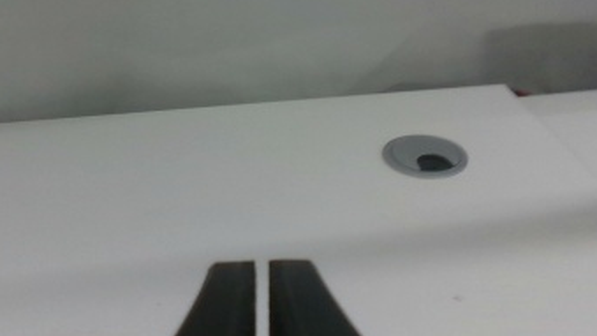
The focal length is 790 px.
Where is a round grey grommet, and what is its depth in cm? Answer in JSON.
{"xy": [425, 157], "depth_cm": 55.1}
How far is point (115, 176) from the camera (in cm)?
53.6
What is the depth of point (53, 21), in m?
0.59
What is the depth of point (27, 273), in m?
0.45
